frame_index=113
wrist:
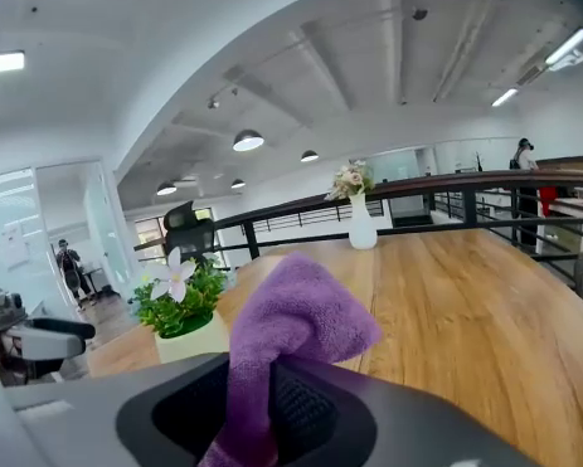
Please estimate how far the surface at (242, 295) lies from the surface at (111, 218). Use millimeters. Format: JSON {"value_mm": 2798}
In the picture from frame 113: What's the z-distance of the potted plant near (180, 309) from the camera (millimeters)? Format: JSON {"value_mm": 231}
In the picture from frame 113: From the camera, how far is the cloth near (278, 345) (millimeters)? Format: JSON {"value_mm": 88}
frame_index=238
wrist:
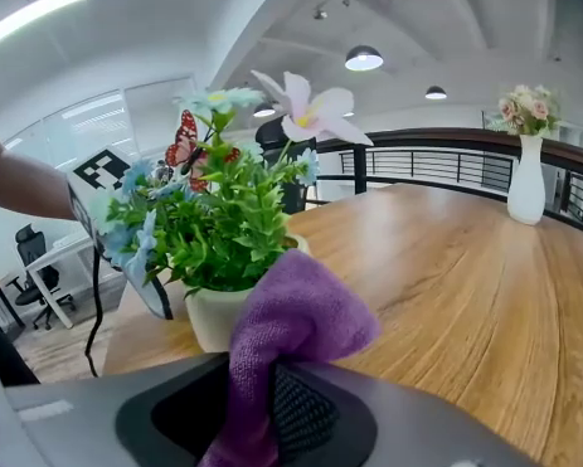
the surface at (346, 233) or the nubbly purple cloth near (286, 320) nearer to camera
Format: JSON {"value": "nubbly purple cloth near (286, 320)"}
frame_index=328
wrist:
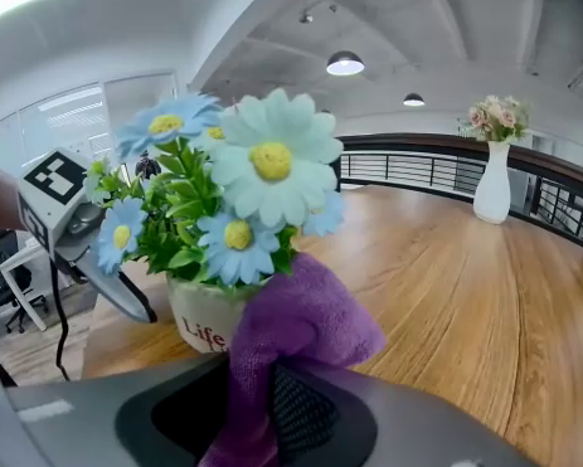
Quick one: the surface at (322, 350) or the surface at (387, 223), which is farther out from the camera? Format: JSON {"value": "surface at (387, 223)"}
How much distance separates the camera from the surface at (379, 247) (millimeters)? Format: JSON {"value_mm": 313}
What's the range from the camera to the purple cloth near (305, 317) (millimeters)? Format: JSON {"value_mm": 97}
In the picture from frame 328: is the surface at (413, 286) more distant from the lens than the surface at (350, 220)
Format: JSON {"value": false}
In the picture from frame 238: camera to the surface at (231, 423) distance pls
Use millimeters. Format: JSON {"value_mm": 70}
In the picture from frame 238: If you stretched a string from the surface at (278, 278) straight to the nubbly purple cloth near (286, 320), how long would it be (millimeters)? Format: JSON {"value_mm": 23}
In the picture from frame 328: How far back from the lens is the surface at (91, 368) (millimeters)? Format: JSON {"value_mm": 93}
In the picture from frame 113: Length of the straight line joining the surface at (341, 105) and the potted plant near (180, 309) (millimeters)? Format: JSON {"value_mm": 6360}
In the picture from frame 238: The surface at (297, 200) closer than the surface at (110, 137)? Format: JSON {"value": true}
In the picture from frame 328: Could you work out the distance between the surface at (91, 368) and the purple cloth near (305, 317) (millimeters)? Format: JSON {"value_mm": 219}
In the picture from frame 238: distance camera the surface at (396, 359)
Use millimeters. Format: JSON {"value_mm": 129}
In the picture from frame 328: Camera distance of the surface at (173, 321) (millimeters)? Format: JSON {"value_mm": 168}
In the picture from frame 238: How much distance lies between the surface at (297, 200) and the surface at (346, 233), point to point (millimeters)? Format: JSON {"value_mm": 745}
